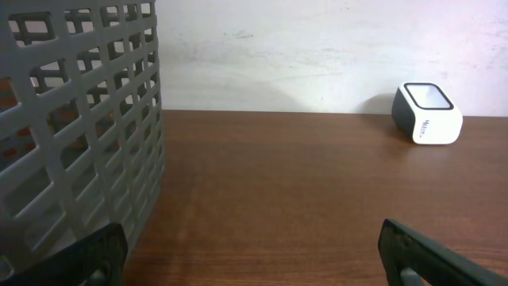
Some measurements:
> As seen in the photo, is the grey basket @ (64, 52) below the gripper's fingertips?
no
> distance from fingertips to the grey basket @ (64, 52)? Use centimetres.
14.0 centimetres
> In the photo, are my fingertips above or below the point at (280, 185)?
below
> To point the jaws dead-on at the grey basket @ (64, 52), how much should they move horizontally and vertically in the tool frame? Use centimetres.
left: 10.4 centimetres, up: 5.5 centimetres
